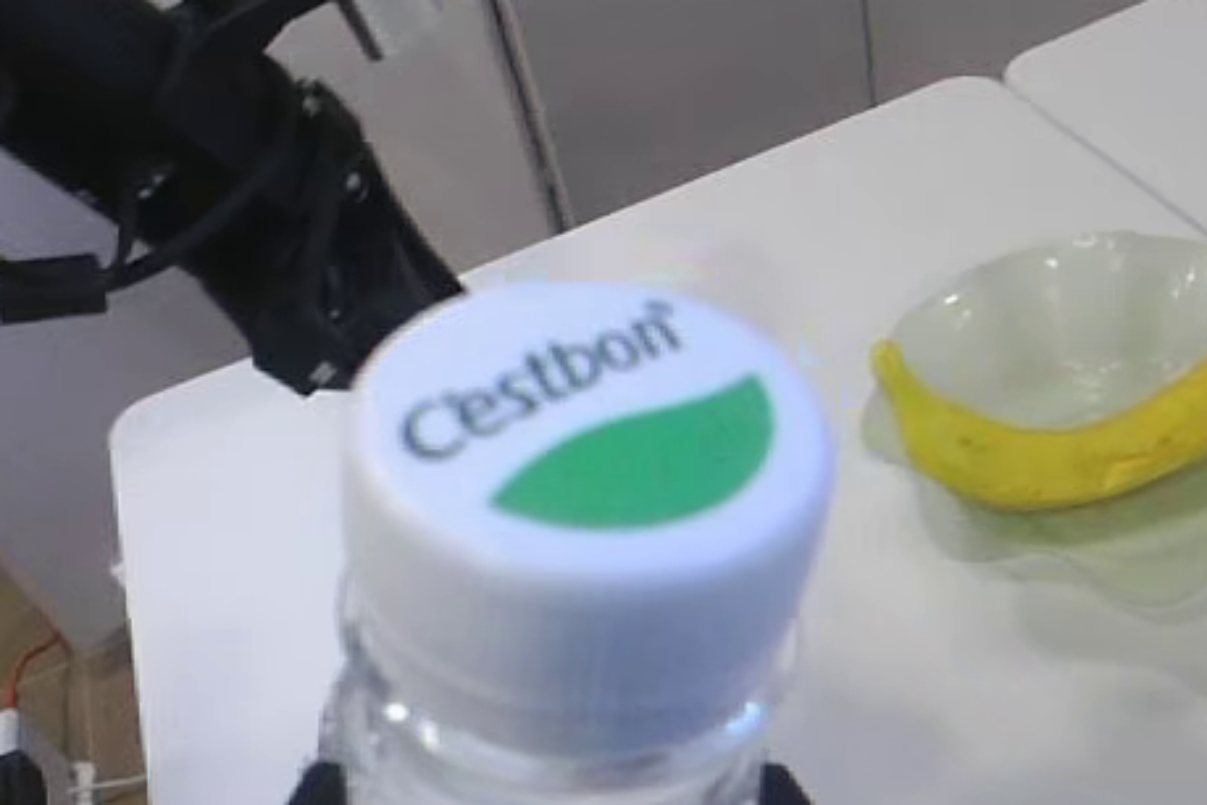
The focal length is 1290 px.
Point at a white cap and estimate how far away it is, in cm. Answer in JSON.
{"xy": [590, 464], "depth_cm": 9.7}
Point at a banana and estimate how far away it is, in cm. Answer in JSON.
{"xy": [1016, 469], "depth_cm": 56.4}
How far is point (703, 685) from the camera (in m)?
0.10
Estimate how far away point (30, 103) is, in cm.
37.8
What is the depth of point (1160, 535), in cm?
56.6
